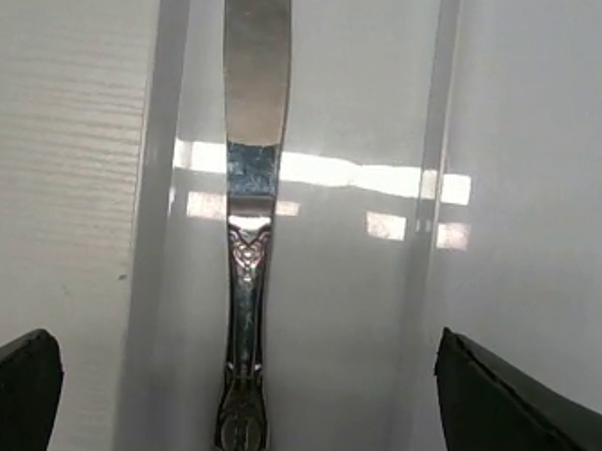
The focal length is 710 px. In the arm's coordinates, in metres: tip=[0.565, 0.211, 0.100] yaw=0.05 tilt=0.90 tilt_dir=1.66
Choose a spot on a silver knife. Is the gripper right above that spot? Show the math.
Silver knife: pixel (248, 243)
Spot straight below the gripper: (270, 326)
Gap right in the image: about -0.007 m
Gap up in the image: about 0.026 m
Image right, in the arm's axes = (cos(yaw), sin(yaw)) = (cos(0.05), sin(0.05)) = (0.999, 0.050)
Image up, in the arm's axes = (-sin(yaw), cos(yaw)) = (-0.050, 0.999)
Move = gap right * image right + gap up * image up = -0.007 * (0.999, 0.050) + 0.026 * (-0.050, 0.999) = (-0.008, 0.026) m
Target = tip + move = (0.565, 0.211) + (-0.008, 0.026) = (0.557, 0.237) m
Length of the move = sqrt((-0.008)^2 + 0.026^2) = 0.027 m
Lined up (within 0.02 m)? 0.027 >= 0.02, so no
